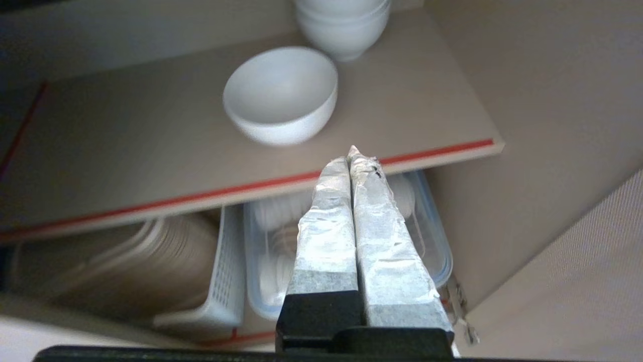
Sliding the camera sideways to centre the white basket near x=221, y=282, which way should it move, right or left?
Answer:
left
Were the photo reflected across its horizontal midline, where would the white basket near x=221, y=282 end up, right or left?
Answer:
left
